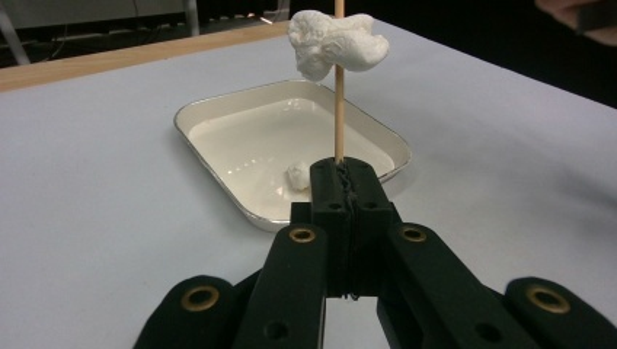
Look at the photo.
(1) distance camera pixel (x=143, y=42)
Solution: roughly 1775 millimetres
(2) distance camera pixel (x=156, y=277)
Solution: roughly 169 millimetres
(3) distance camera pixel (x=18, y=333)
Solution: roughly 142 millimetres
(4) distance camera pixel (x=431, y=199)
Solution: roughly 241 millimetres
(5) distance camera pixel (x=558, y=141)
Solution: roughly 332 millimetres
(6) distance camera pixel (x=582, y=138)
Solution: roughly 343 millimetres
